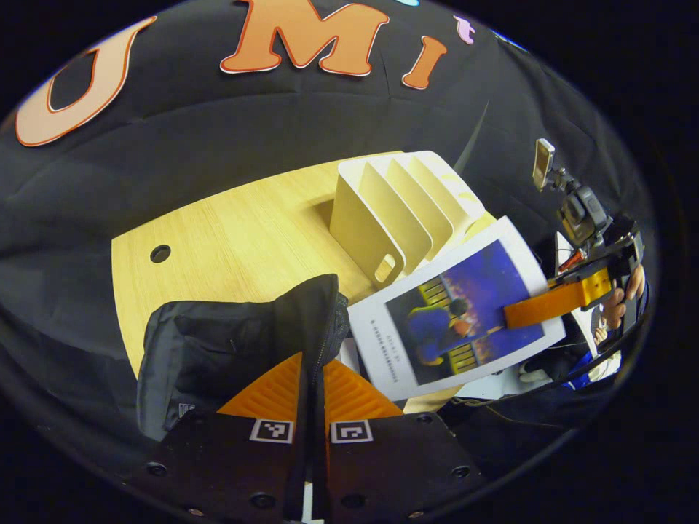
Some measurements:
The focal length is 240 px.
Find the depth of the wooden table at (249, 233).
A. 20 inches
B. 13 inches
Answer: A
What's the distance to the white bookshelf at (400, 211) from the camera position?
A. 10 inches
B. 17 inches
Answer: B
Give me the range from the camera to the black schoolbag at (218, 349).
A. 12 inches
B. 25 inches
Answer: A
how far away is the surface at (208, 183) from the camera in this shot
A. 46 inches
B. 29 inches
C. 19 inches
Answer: C
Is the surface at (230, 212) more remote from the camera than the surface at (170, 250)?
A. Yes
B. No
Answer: A
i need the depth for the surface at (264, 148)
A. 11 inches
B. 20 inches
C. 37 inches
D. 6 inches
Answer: B
